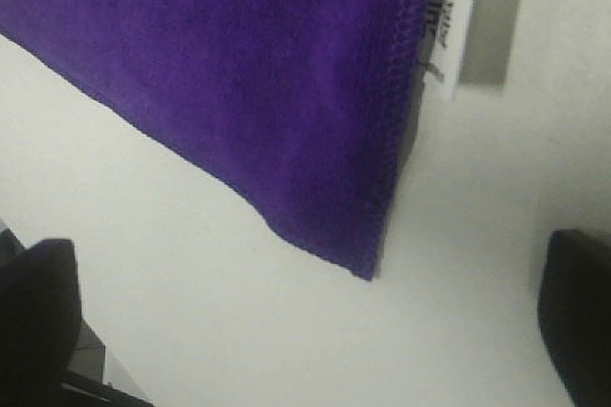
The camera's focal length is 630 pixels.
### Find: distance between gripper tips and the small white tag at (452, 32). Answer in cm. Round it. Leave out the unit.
6

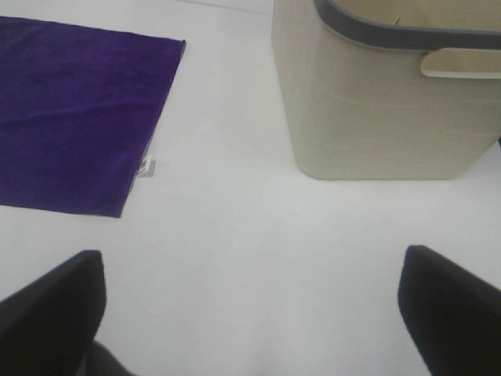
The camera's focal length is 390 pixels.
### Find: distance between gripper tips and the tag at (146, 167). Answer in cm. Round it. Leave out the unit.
34

